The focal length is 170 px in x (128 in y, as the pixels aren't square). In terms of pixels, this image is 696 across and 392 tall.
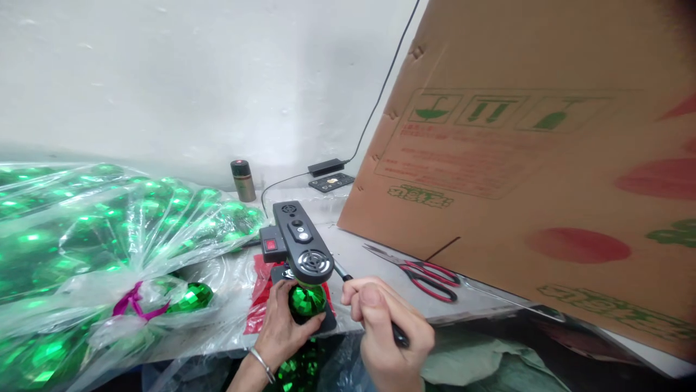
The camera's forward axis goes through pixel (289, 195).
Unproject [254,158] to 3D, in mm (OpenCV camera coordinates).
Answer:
(-141, -196, 676)

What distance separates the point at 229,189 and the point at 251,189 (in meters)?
0.177

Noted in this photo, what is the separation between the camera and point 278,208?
0.932 ft

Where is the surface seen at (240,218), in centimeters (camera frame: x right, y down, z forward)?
(-12.1, 7.3, 41.5)

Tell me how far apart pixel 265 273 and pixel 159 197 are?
0.351 m

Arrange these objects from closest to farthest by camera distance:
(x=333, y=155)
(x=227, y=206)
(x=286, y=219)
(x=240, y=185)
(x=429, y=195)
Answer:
(x=286, y=219)
(x=429, y=195)
(x=227, y=206)
(x=240, y=185)
(x=333, y=155)

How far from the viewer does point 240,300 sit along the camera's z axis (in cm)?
34.1

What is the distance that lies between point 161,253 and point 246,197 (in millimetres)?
365

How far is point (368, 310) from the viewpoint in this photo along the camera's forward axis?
132 mm

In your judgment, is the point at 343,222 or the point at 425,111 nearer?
the point at 425,111

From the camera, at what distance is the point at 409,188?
0.349m

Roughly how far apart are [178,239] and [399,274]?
0.505 meters

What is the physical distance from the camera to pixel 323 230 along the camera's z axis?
53.0 centimetres

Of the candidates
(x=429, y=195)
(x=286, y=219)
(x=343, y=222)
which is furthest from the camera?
(x=343, y=222)

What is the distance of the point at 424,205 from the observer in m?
0.352

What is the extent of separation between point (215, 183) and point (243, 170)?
0.230m

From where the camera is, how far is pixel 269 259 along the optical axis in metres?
0.223

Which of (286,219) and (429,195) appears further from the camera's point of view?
(429,195)

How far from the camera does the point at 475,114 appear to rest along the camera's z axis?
236mm

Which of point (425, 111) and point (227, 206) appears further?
point (227, 206)

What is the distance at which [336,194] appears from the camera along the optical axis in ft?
1.677

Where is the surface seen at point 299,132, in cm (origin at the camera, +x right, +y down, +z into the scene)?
(3.3, -30.5, 61.6)

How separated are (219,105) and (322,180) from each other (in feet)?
1.502
